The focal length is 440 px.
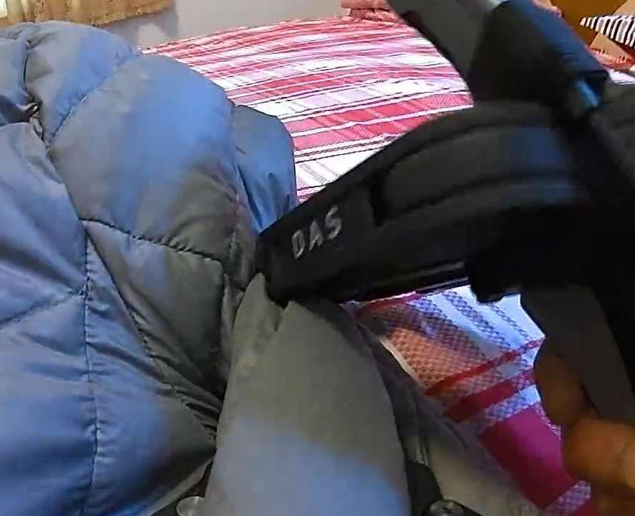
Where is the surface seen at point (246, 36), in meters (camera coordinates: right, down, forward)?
(-0.167, -0.530, 0.948)

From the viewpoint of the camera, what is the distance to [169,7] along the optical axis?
5.628 feet

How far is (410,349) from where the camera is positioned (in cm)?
17.4

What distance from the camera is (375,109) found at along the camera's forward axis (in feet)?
1.264

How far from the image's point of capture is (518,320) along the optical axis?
0.181 metres

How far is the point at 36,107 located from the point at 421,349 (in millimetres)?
163

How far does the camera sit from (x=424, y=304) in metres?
0.194

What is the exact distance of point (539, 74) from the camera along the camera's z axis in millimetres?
70

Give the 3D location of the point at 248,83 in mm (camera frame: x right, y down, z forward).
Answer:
(-82, -211, 497)

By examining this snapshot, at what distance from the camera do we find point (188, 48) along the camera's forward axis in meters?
0.904

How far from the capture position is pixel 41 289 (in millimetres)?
90

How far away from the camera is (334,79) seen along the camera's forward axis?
19.22 inches

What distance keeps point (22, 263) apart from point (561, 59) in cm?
12.1

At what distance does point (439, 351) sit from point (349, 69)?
456 mm

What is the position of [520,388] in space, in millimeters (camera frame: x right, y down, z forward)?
(79, 49, 152)
